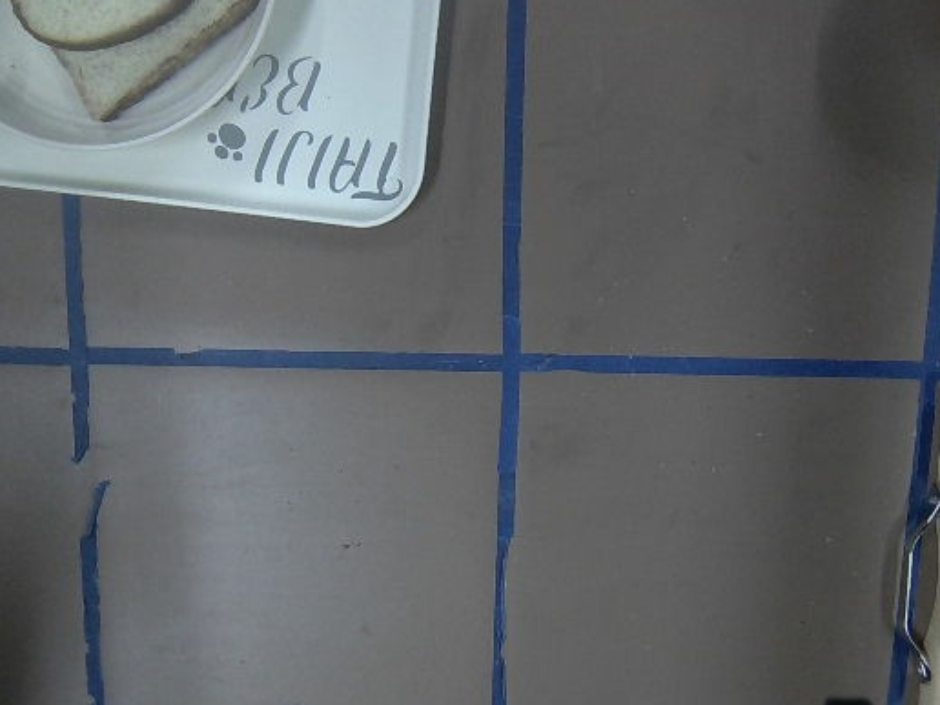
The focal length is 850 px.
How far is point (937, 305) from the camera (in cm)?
47.0
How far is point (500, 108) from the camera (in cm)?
45.6
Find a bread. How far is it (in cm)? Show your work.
Position in the image: (70, 15)
Edges: (17, 14), (179, 14)
Size in pixels = 179 − 17 = 162 px
Actual size ≈ 8.9 cm
Depth = focal length × actual size ÷ size in pixels = 850 × 8.9 ÷ 162 = 46.7 cm
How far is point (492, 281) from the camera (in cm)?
47.1
